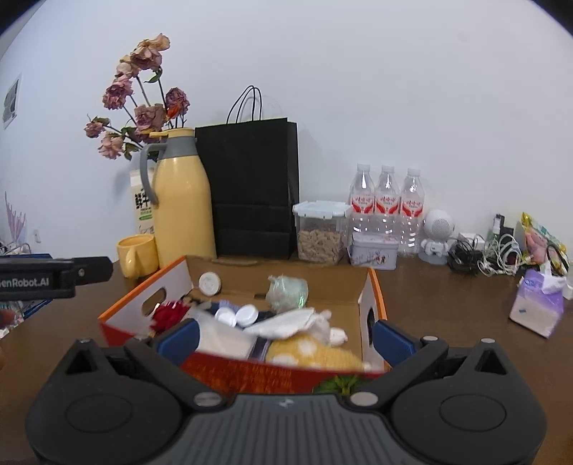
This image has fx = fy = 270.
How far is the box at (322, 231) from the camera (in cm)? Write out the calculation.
Real size ≈ 11.2 cm
Edges: (296, 228), (346, 234)
Apparent size = √((346 - 296)² + (234 - 228)²) = 50 px
Distance = focal length × real size / apparent size = 270 × 11.2 / 50 = 60.5 cm
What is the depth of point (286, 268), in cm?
42.6
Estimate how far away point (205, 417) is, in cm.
4.8
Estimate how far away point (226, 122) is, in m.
0.65
